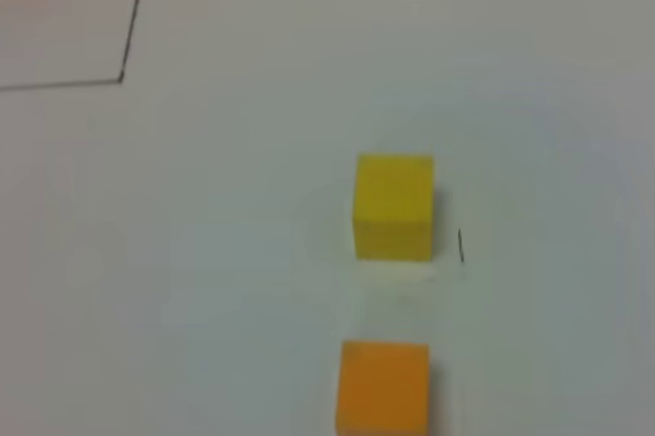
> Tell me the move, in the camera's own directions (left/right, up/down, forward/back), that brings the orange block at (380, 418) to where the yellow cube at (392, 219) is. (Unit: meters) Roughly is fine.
right 0.01 / up 0.08 / forward 0.04
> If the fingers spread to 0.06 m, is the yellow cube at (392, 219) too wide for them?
no
